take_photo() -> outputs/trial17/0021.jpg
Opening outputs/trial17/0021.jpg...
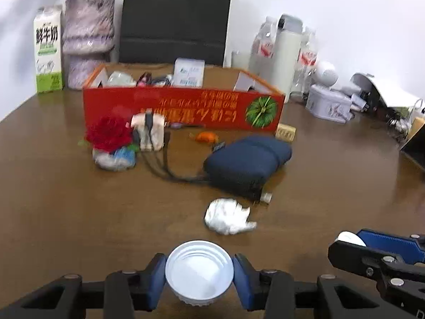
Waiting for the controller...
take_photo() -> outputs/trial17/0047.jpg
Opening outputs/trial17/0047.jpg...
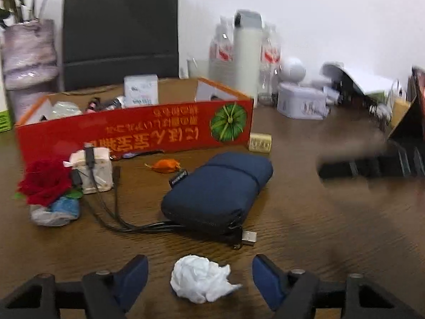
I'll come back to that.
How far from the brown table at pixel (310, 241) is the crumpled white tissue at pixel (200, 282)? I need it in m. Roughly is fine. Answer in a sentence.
The vector from the crumpled white tissue at pixel (200, 282) to the brown table at pixel (310, 241) has a length of 0.11 meters.
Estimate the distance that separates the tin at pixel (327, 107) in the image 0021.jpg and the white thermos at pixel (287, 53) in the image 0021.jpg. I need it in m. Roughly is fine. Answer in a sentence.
As the crow flies, the tin at pixel (327, 107) in the image 0021.jpg to the white thermos at pixel (287, 53) in the image 0021.jpg is 0.17 meters.
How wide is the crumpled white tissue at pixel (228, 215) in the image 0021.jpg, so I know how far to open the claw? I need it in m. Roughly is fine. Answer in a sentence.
The width across the crumpled white tissue at pixel (228, 215) in the image 0021.jpg works out to 0.04 meters.
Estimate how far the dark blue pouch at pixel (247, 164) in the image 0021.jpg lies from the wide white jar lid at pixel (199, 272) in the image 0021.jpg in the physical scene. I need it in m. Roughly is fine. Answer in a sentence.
Taking depth into account, the wide white jar lid at pixel (199, 272) in the image 0021.jpg and the dark blue pouch at pixel (247, 164) in the image 0021.jpg are 0.17 meters apart.
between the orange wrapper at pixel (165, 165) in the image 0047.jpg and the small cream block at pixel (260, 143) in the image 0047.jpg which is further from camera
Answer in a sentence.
In terms of distance to the camera, between the orange wrapper at pixel (165, 165) in the image 0047.jpg and the small cream block at pixel (260, 143) in the image 0047.jpg the larger belongs to the small cream block.
